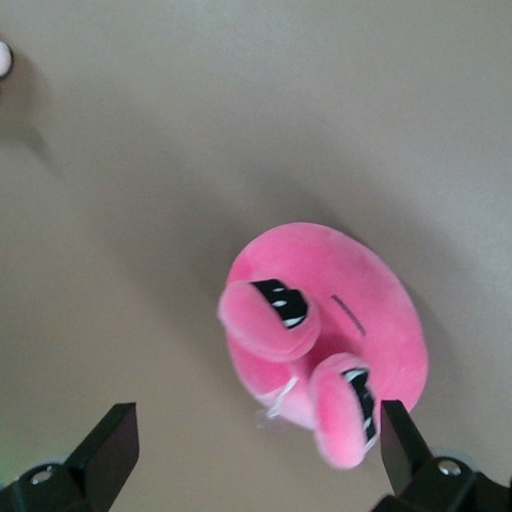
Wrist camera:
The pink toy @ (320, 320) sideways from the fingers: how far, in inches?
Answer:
1.3 inches right
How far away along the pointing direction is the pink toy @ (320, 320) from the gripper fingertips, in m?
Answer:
0.107 meters
